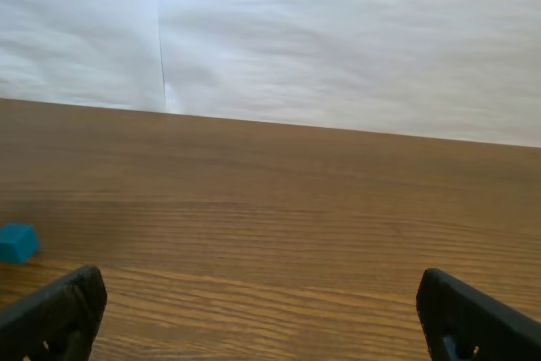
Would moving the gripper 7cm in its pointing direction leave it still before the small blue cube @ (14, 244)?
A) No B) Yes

B) Yes

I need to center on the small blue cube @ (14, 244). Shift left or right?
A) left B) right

A) left

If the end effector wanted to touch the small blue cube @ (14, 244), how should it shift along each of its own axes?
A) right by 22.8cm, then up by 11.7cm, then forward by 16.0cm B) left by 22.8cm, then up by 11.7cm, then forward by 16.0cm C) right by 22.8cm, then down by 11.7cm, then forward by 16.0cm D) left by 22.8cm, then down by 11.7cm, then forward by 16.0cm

D) left by 22.8cm, then down by 11.7cm, then forward by 16.0cm

